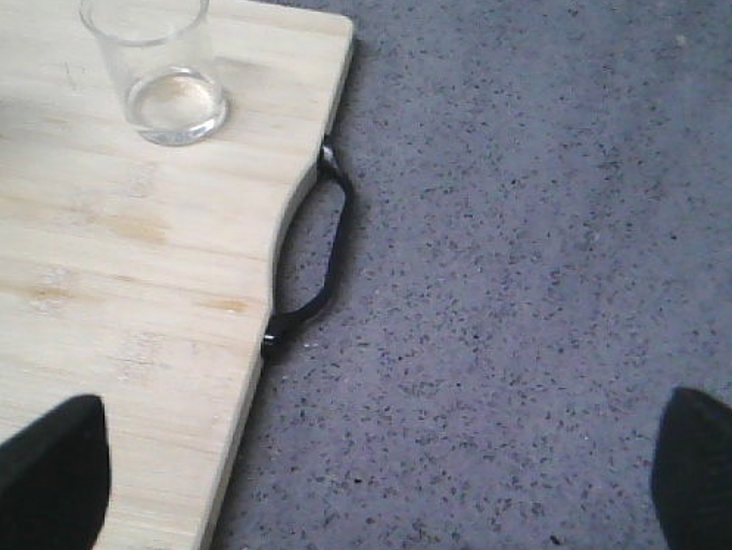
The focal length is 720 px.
Measured from the camera, the point at (x=594, y=192) is thirty-four centimetres away.
Looking at the point at (x=106, y=236) and the point at (x=662, y=549), the camera sits closer to the point at (x=662, y=549).
The distance between the camera and the point at (x=477, y=347) comes out to twenty-nine centimetres.
